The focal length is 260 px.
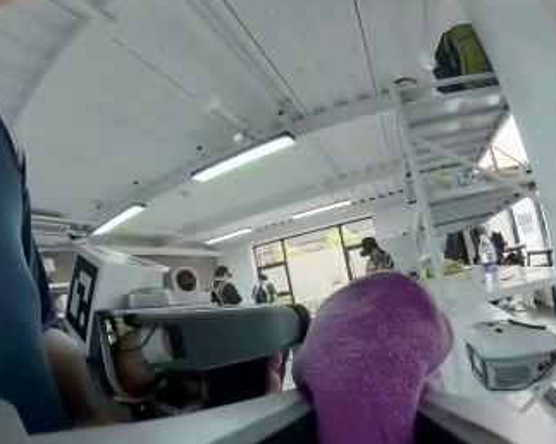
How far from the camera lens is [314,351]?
0.084 meters

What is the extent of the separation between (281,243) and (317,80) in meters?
3.419

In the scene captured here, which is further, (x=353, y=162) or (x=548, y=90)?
(x=353, y=162)

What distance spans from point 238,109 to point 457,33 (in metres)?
1.983

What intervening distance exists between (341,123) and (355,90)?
345 millimetres

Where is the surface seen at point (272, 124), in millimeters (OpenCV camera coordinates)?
(-85, -1021, 2803)

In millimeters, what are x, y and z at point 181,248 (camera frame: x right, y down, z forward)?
(-2029, 519, 5662)

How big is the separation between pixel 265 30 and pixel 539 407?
116.00 inches

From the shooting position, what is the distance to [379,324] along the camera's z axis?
0.079m

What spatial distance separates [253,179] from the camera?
13.433ft

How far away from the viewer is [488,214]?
1400 millimetres

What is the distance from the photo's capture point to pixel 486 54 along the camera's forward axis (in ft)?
2.579

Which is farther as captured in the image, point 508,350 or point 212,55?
point 212,55

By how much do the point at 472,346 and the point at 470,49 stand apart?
1310mm

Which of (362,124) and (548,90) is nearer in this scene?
(548,90)

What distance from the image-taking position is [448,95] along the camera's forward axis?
90.6cm

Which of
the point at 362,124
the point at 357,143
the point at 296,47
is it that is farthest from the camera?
the point at 357,143

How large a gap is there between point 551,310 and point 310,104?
3.500m

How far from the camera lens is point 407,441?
5.9cm

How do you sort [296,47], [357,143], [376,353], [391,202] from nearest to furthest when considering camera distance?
[376,353]
[296,47]
[357,143]
[391,202]

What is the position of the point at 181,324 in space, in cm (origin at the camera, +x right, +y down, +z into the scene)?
(-5.3, 5.1, 13.6)

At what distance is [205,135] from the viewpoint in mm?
2843

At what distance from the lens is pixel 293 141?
2.502 meters
